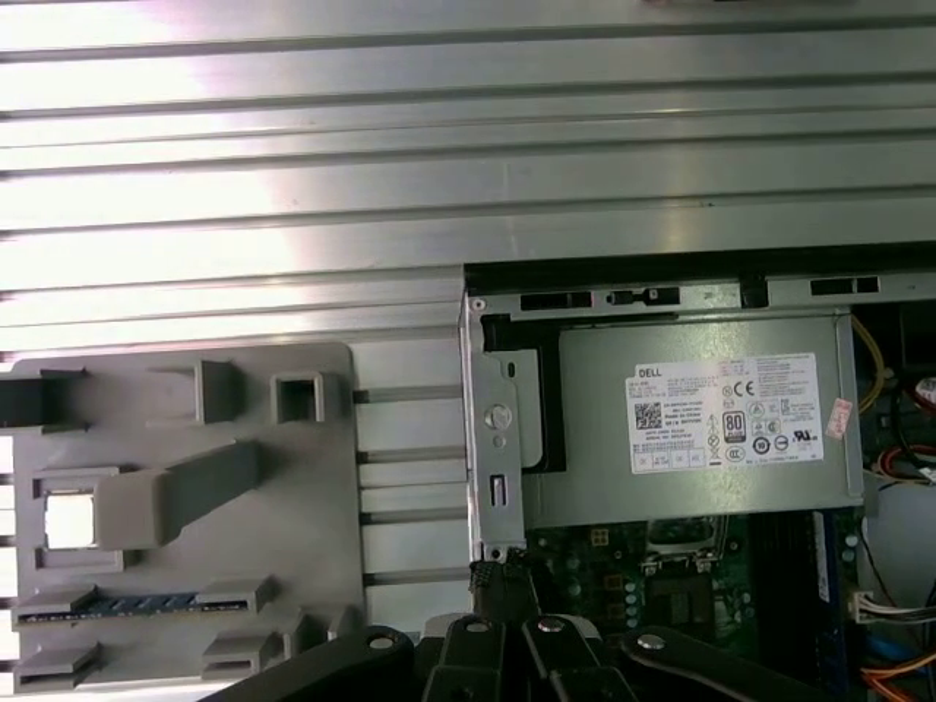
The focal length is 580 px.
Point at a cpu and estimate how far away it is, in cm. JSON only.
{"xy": [68, 519], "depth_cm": 35.4}
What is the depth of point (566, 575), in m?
0.363
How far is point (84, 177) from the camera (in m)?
0.382
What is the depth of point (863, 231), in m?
0.394
